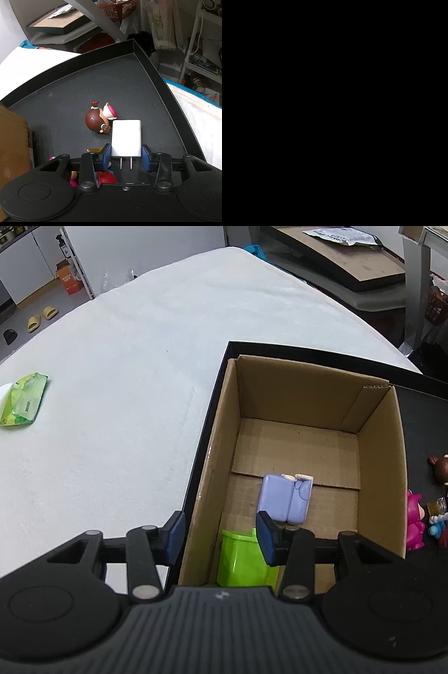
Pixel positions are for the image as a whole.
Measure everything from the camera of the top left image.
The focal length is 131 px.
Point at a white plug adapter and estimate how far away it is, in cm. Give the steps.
Position in the image: (126, 137)
Opposite edges: (111, 138), (141, 138)
Size in pixels = 141 - 111 = 30 px
Actual size ≈ 3.1 cm
Depth = focal length * actual size / size in pixels = 131 * 3.1 / 30 = 13.5 cm
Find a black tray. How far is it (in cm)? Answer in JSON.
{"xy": [80, 91], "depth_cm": 21.5}
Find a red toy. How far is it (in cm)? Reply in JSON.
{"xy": [105, 177], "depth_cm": 12.1}
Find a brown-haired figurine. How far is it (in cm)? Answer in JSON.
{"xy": [98, 121], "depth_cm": 16.0}
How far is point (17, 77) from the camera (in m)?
0.288
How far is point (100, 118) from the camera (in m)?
0.161
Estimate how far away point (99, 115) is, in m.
0.161
